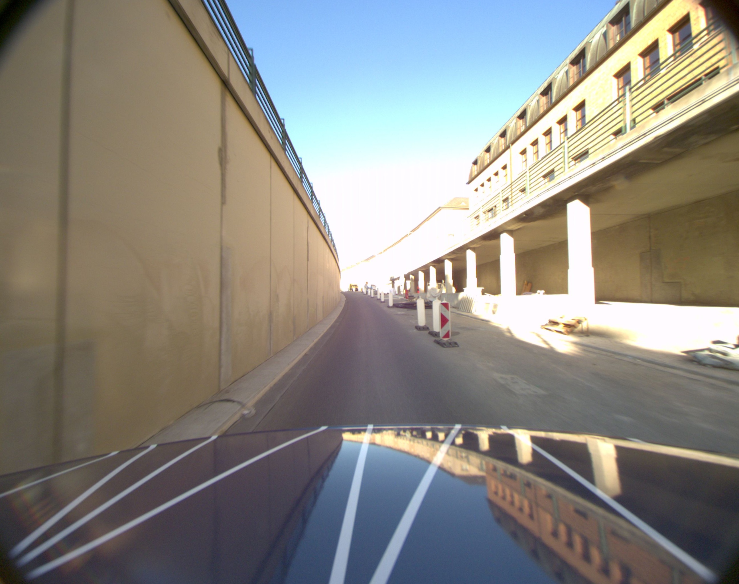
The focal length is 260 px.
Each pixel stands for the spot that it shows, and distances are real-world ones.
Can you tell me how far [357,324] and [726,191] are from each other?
13.3 meters

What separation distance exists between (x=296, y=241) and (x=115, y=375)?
6373 mm

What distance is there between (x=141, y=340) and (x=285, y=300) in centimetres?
452

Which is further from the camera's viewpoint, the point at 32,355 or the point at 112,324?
the point at 112,324

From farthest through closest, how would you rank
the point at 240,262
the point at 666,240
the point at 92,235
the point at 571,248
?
the point at 666,240 > the point at 571,248 > the point at 240,262 > the point at 92,235

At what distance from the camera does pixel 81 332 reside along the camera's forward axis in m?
2.04

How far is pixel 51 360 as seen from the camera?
73.0 inches

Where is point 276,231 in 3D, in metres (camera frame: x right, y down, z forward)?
(-2.32, -1.55, 6.39)

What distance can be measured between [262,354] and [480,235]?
12.5m

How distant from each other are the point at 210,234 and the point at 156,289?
4.02 ft

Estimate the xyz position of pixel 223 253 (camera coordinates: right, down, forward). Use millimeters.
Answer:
(-2300, -644, 4039)

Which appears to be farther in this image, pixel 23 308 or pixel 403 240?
pixel 403 240

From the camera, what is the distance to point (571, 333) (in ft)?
25.4

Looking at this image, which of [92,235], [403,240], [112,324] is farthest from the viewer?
[403,240]

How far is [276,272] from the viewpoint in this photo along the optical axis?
634 cm

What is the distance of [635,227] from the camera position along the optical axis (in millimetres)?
10944

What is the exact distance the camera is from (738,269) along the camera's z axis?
7924 millimetres

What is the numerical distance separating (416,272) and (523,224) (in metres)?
19.9

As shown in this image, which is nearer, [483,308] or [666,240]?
[666,240]

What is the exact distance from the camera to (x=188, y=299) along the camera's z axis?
325cm

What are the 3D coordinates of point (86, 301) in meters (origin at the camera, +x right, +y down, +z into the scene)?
(-2.29, 0.05, 2.09)

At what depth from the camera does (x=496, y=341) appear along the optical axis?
8.07 m

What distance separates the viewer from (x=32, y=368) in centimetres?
174
